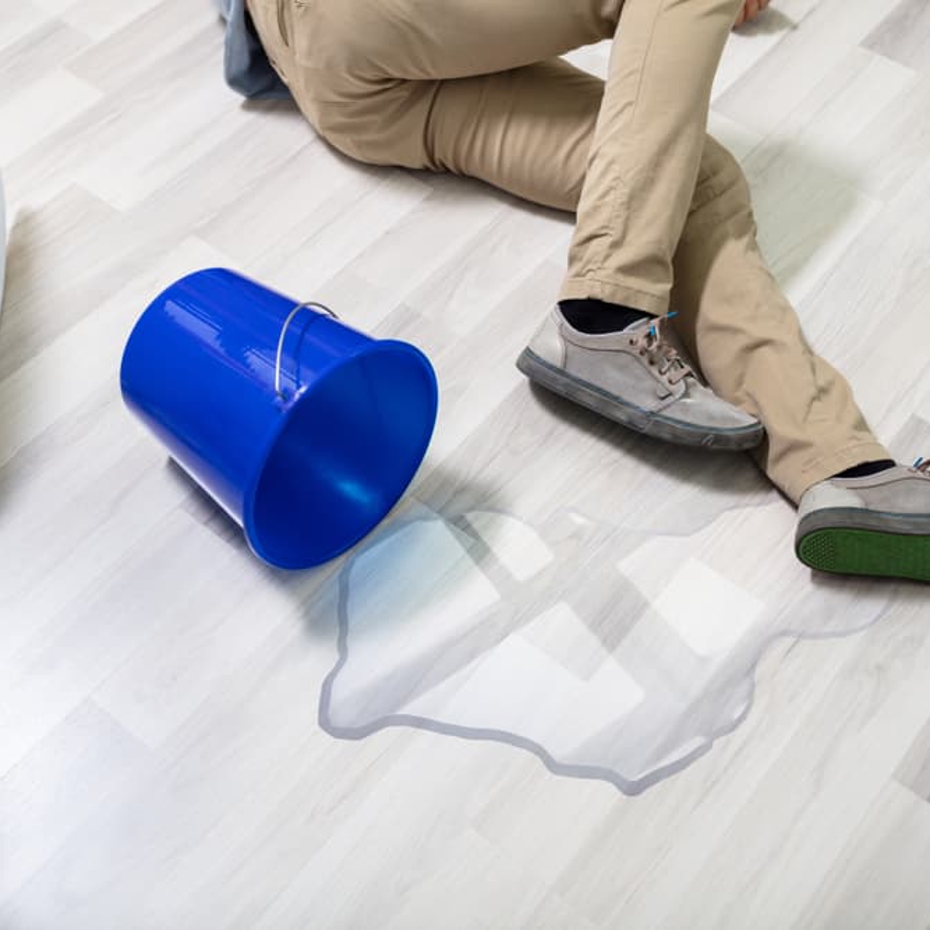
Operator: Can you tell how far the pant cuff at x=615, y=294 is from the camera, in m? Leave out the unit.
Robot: 1.99
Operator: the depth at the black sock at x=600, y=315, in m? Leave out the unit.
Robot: 2.03
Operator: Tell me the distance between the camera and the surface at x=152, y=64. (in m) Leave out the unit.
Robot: 2.41
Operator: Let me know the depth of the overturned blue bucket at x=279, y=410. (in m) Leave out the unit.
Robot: 1.78
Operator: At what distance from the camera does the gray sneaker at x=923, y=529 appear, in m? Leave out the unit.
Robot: 1.87
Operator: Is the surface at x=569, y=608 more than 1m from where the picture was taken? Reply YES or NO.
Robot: YES.
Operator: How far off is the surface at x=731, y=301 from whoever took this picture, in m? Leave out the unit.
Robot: 2.04
